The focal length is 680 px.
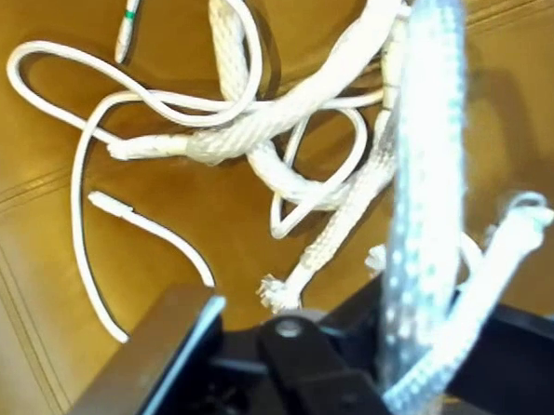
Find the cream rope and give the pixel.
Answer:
(315, 89)

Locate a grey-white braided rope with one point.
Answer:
[425, 159]

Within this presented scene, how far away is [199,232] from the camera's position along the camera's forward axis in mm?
453

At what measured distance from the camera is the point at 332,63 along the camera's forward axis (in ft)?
1.229

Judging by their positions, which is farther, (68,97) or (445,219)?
(68,97)

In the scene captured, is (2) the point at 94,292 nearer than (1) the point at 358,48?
No

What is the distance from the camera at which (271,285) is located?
0.445 meters

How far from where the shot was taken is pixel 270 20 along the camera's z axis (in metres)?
0.404

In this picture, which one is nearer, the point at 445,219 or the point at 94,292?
the point at 445,219

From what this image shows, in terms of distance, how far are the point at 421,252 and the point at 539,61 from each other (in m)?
0.285

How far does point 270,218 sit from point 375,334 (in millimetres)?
298

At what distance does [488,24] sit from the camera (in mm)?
383

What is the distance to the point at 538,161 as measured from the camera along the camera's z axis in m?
0.397

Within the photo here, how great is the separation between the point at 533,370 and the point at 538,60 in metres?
0.293

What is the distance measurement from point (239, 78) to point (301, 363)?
30.8 cm

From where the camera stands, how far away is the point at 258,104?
15.75 inches

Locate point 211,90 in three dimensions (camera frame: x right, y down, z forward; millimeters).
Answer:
(-40, -72, 423)

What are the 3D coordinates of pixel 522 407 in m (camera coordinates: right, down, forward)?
(0.049, 0.040, 0.136)

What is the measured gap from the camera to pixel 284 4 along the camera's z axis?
40.0 cm
